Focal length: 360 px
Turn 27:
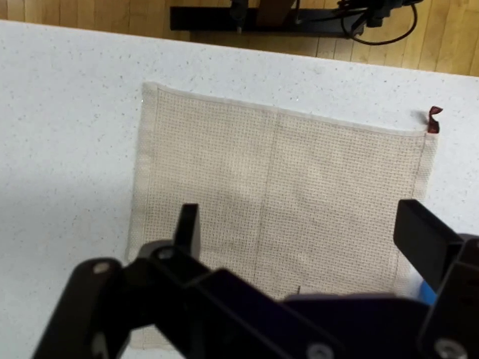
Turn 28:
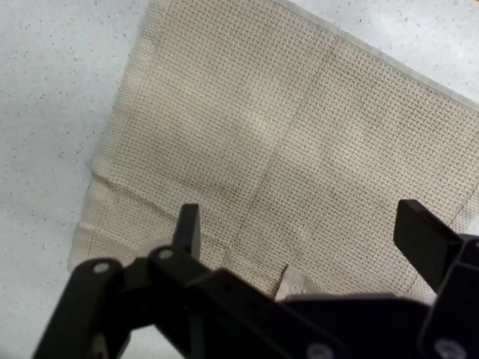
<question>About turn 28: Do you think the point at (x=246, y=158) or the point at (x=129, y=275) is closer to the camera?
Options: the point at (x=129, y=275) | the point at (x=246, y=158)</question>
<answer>the point at (x=129, y=275)</answer>
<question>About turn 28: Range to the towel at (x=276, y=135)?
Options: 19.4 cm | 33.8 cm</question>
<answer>33.8 cm</answer>
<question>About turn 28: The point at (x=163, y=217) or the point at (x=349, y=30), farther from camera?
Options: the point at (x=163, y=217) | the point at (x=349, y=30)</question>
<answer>the point at (x=163, y=217)</answer>
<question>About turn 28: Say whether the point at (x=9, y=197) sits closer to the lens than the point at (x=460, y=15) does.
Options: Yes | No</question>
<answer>No</answer>
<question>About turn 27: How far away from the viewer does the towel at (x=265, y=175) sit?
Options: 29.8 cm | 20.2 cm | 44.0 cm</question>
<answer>44.0 cm</answer>
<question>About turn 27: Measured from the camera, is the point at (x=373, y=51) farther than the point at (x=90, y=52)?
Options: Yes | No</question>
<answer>Yes</answer>
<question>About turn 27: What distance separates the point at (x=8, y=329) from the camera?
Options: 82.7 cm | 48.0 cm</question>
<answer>48.0 cm</answer>
